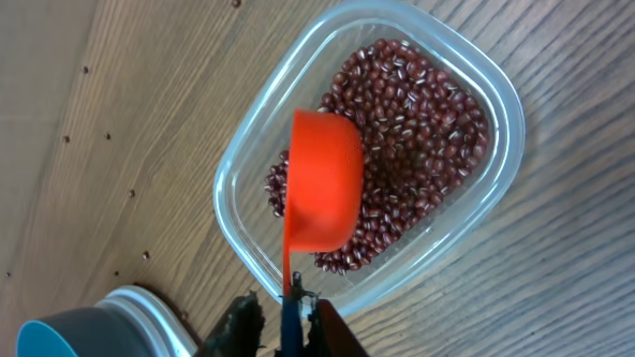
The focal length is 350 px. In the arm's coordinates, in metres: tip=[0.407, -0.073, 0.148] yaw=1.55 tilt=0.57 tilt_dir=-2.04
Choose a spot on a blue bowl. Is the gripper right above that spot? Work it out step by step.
Blue bowl: at (80, 345)
Going straight down, the gripper lands at: (399, 213)
Offset right in the image ≈ -0.238 m
Offset up in the image ≈ -0.135 m
Image right, in the arm's axes = (cos(yaw), sin(yaw)) = (cos(1.55), sin(1.55)) = (0.021, 1.000)
Image up, in the arm's axes = (-sin(yaw), cos(yaw)) = (-1.000, 0.021)
Move = offset right · image right + offset up · image up = -0.238 · (0.021, 1.000) + (-0.135) · (-1.000, 0.021) = (0.130, -0.241) m
Target = tip + move = (0.407, -0.073) + (0.130, -0.241) = (0.537, -0.314) m
Distance to move = √(0.130² + (-0.241)²) = 0.274 m
Lined up (within 0.02 m)? 0.274 ≥ 0.02, so no
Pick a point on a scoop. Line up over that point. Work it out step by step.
Scoop: at (326, 153)
Going straight down, the gripper lands at: (399, 213)
Offset right in the image ≈ -0.012 m
Offset up in the image ≈ 0.040 m
Image right, in the arm's axes = (cos(yaw), sin(yaw)) = (cos(1.55), sin(1.55)) = (0.021, 1.000)
Image up, in the arm's axes = (-sin(yaw), cos(yaw)) = (-1.000, 0.021)
Move = offset right · image right + offset up · image up = -0.012 · (0.021, 1.000) + 0.040 · (-1.000, 0.021) = (-0.040, -0.011) m
Target = tip + move = (0.407, -0.073) + (-0.040, -0.011) = (0.367, -0.084) m
Distance to move = √((-0.040)² + (-0.011)²) = 0.041 m
Lined up before the move (within 0.02 m)? 0.041 ≥ 0.02, so no
